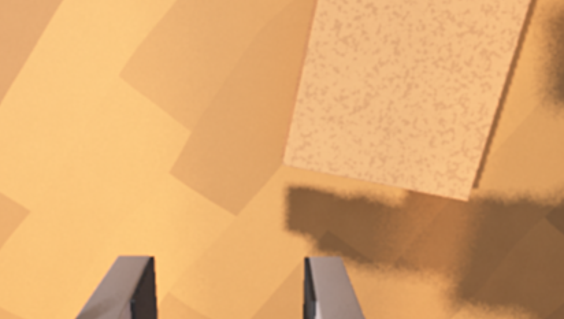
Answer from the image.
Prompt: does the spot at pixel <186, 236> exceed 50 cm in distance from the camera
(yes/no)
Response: no

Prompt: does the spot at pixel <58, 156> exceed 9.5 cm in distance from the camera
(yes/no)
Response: yes

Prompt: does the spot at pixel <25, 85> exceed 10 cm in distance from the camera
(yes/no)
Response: yes

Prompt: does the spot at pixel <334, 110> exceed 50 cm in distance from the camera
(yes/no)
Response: no

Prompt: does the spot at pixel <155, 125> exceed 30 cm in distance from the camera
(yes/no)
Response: no

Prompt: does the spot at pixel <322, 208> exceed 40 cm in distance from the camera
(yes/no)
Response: no

